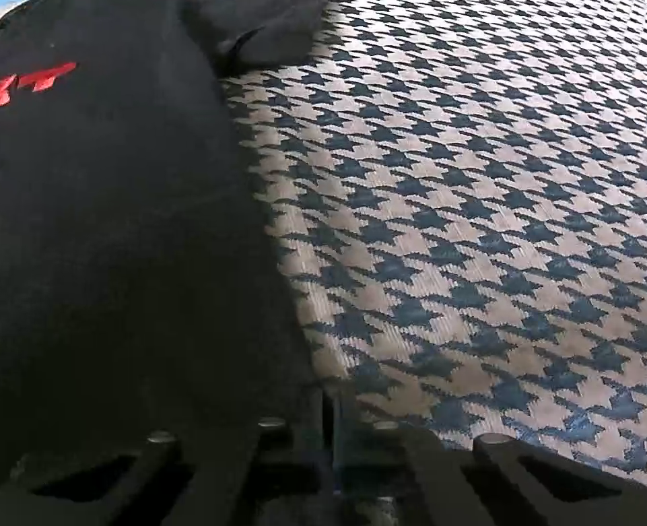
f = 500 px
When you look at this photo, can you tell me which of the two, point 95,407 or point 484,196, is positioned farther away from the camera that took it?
point 484,196

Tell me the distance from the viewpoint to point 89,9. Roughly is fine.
about 34 centimeters

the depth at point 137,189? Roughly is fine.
about 23 centimeters

